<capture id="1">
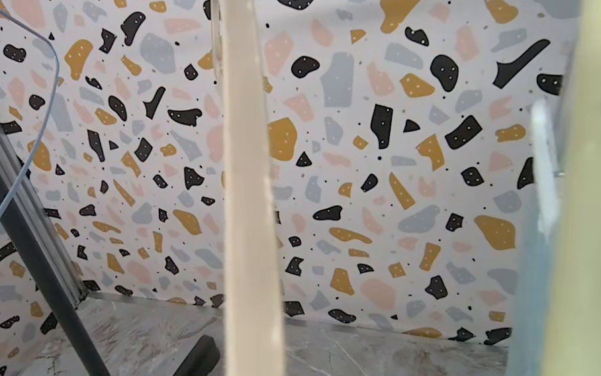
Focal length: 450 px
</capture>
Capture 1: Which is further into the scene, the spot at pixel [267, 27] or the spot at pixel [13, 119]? The spot at pixel [13, 119].
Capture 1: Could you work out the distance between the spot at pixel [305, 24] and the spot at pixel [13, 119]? Approximately 58.6 cm.
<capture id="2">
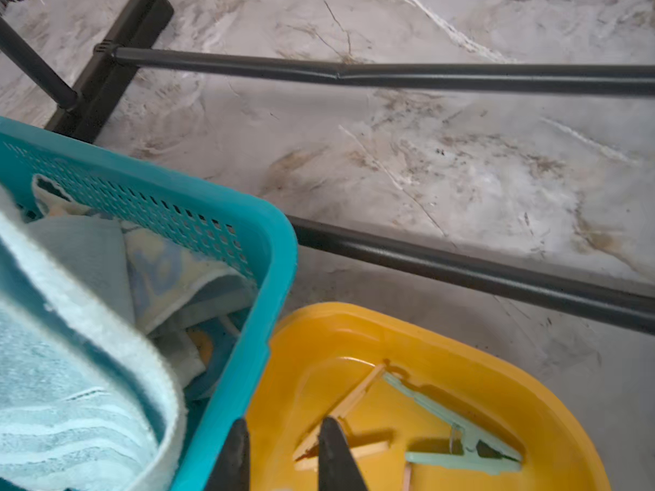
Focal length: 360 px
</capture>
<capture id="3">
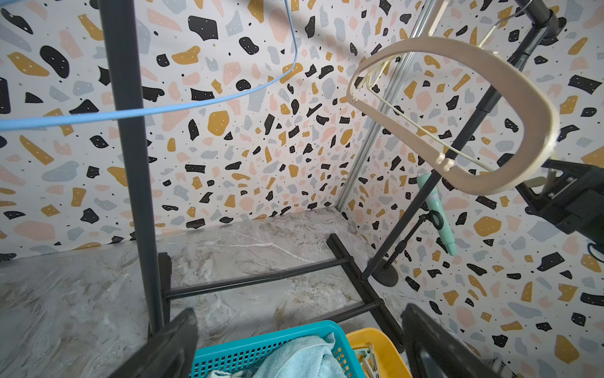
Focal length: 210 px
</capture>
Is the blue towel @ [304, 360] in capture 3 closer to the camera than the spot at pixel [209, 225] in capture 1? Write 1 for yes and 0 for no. 1
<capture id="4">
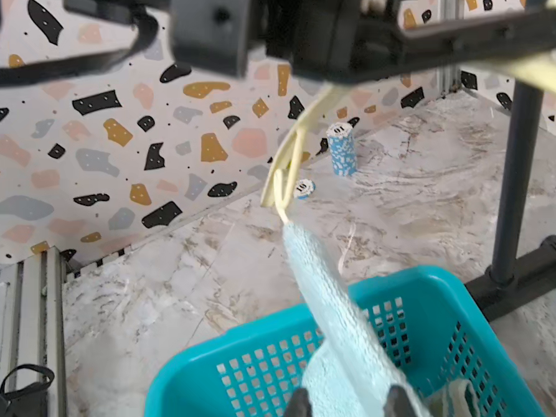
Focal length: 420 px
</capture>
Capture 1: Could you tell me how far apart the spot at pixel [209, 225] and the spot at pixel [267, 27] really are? Approximately 34.5 cm.
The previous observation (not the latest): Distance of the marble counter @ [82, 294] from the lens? Approximately 44.8 cm.
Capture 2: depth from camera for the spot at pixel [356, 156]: Approximately 31.6 cm.
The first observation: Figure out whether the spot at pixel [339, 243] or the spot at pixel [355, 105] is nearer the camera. The spot at pixel [355, 105].
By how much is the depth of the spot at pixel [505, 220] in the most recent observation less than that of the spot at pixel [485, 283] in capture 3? 31.4 cm.
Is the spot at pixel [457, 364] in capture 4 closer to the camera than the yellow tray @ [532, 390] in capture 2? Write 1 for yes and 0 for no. 0
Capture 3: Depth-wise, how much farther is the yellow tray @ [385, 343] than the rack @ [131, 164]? Approximately 30.5 cm.
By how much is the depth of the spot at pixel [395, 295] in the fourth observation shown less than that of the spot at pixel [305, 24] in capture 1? 21.8 cm.
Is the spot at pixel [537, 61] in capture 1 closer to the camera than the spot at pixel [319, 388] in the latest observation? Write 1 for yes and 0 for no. 0
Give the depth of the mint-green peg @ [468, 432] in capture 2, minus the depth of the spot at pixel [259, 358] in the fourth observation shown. -15.3 cm.
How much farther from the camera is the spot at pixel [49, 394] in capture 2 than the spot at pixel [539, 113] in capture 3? 2.4 cm.
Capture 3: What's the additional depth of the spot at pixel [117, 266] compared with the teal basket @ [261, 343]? Approximately 12.3 cm.
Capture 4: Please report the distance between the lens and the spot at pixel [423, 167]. Approximately 60.4 cm.
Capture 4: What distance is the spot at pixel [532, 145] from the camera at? Approximately 29.6 cm.
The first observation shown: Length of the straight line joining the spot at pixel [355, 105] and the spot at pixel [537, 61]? Approximately 20.5 cm.
